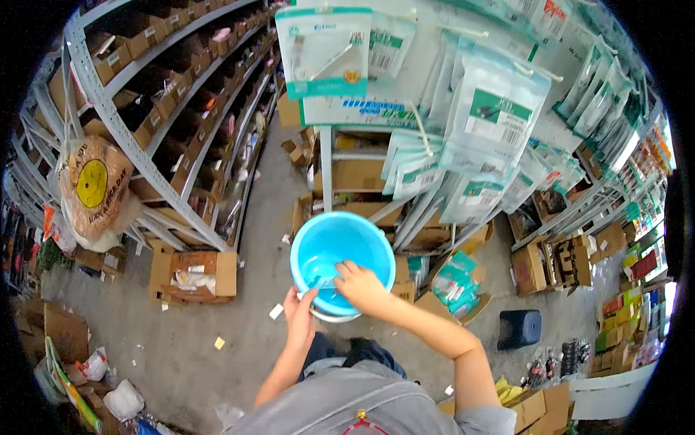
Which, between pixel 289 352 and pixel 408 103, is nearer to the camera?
pixel 289 352

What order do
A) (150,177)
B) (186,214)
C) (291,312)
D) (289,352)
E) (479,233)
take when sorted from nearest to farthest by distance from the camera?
(289,352), (291,312), (150,177), (186,214), (479,233)

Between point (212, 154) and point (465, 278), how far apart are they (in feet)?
5.767

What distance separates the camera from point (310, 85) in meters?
0.275

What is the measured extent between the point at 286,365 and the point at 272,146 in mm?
1992

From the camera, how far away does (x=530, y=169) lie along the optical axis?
0.408 metres

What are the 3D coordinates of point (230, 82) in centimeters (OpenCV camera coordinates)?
(-72.6, -92.7, 108.7)

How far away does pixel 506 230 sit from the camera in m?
1.693

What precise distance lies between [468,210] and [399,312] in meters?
0.330

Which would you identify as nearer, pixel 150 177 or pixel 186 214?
pixel 150 177

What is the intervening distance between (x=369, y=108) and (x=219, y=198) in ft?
3.471

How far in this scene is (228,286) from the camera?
1.142 metres

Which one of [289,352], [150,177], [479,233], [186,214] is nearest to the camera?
[289,352]

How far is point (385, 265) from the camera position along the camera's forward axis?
1.514 ft

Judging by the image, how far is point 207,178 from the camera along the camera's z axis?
1.072 metres

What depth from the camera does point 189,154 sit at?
32.05 inches

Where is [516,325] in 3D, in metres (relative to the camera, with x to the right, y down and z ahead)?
(1.367, 0.779, 1.216)

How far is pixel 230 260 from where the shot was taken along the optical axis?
1198 millimetres

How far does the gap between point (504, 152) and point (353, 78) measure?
0.282m

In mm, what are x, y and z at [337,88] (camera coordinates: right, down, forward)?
(-7, -202, 284)

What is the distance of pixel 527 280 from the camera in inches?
54.11

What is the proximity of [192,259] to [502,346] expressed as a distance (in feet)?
7.973
